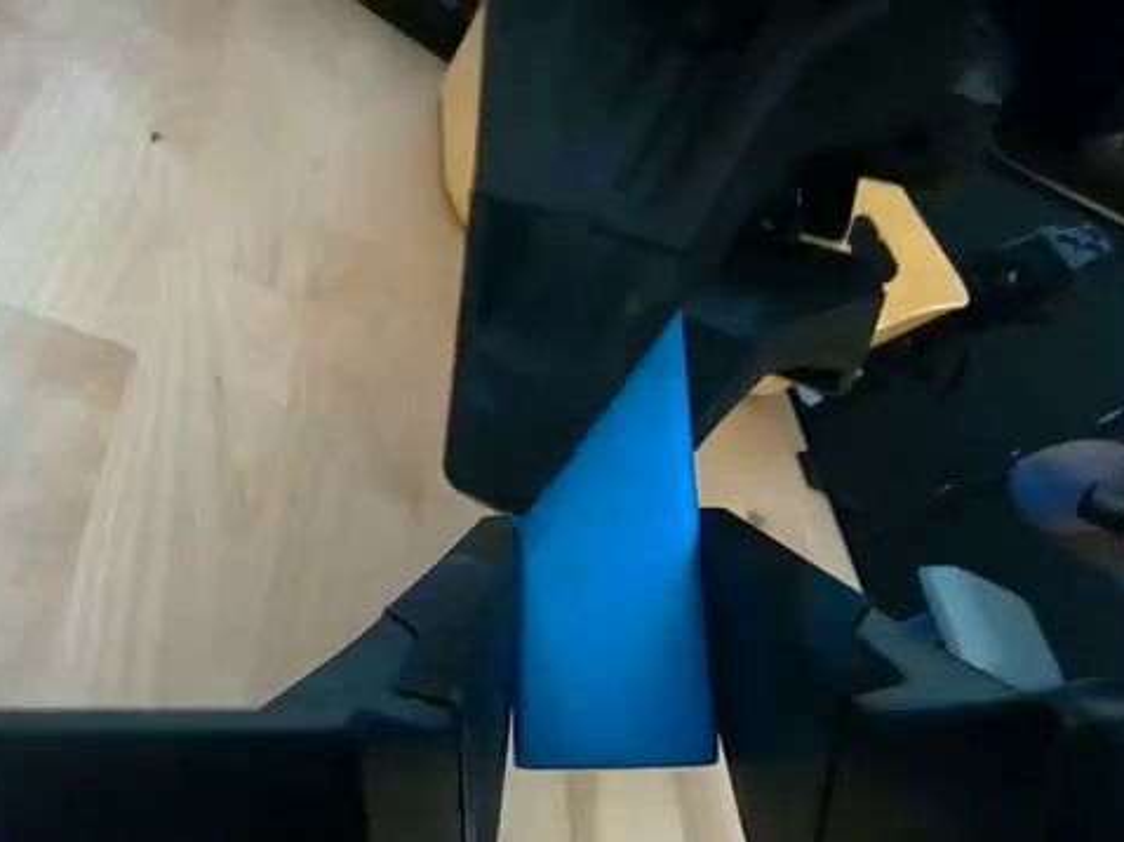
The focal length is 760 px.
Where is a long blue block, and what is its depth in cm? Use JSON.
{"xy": [614, 680], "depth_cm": 9.2}
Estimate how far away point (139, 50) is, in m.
0.27
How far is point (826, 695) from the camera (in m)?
0.06
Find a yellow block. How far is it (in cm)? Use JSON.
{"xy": [922, 295], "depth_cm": 39.5}
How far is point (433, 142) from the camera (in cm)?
37.2
